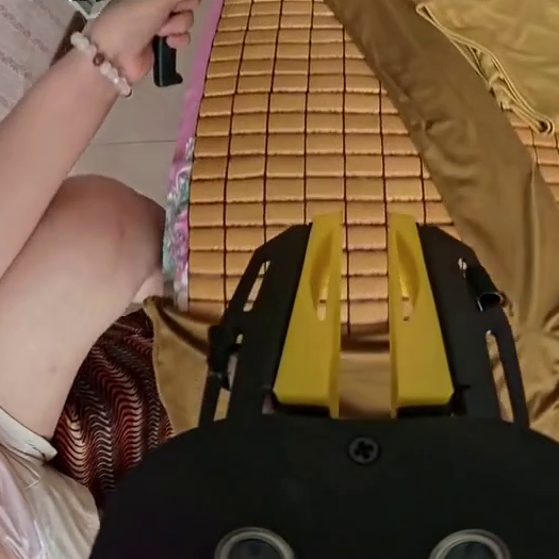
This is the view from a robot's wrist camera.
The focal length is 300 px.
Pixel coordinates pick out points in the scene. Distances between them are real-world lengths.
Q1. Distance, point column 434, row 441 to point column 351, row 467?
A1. About 16 millimetres.

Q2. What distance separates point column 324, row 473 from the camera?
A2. About 49 millimetres.

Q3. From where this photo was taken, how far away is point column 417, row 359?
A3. About 65 millimetres.

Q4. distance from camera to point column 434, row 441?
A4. About 47 millimetres.

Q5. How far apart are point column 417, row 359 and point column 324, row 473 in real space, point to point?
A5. About 34 millimetres.

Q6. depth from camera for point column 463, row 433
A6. About 46 millimetres.

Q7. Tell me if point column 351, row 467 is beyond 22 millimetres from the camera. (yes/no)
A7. Yes.

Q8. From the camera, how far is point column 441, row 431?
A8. About 48 millimetres.

